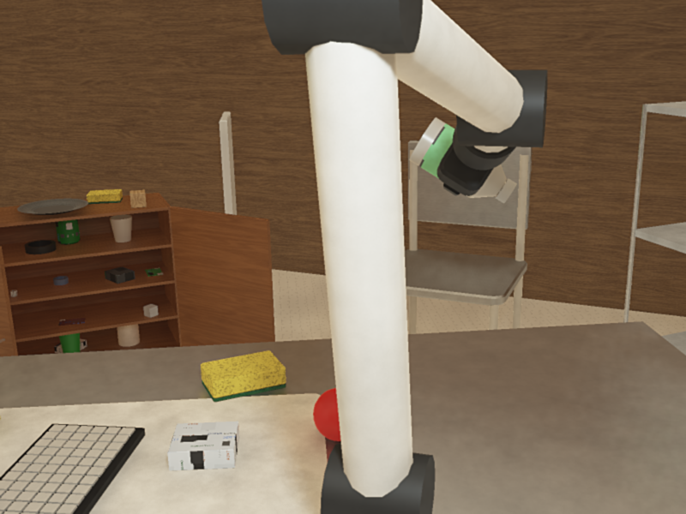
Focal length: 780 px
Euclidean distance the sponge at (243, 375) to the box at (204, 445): 186 mm
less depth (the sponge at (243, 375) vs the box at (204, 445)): The box
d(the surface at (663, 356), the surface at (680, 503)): 415 mm
